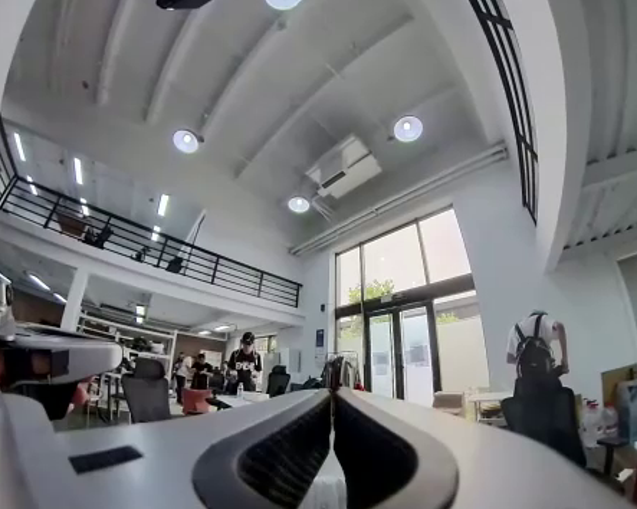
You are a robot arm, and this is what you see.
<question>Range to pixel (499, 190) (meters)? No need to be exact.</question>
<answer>3.2</answer>
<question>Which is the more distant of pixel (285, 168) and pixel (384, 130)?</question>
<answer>pixel (285, 168)</answer>
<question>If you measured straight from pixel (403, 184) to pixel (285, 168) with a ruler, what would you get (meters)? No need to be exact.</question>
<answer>3.0</answer>
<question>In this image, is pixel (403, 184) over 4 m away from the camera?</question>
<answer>Yes.</answer>
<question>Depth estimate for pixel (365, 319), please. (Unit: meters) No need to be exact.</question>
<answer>4.7</answer>
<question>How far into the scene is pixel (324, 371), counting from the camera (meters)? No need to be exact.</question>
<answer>4.5</answer>
